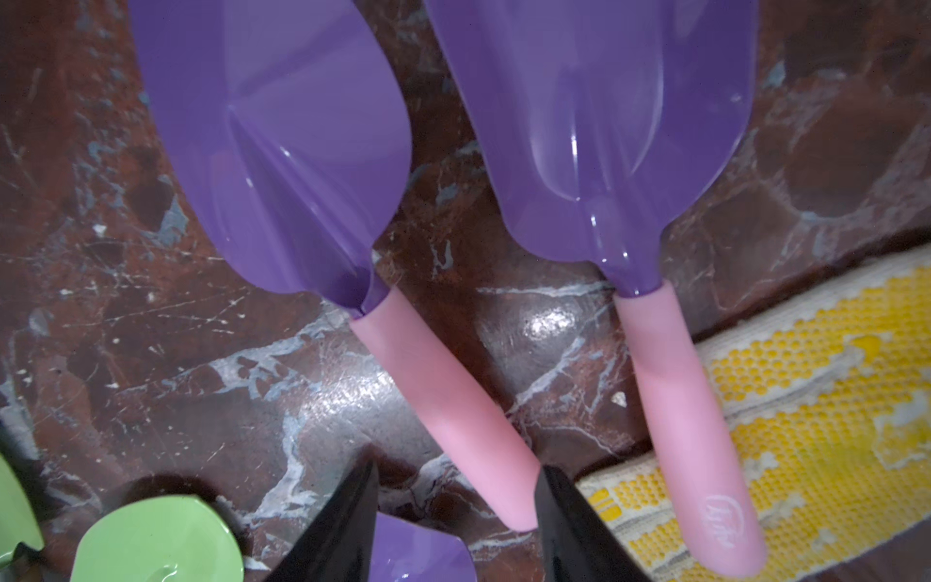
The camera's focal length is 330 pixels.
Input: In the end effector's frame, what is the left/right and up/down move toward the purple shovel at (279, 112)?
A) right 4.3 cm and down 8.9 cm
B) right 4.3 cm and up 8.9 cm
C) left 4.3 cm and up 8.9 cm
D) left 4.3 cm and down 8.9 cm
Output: C
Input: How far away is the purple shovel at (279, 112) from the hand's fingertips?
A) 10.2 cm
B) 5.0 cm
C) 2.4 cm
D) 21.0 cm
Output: A
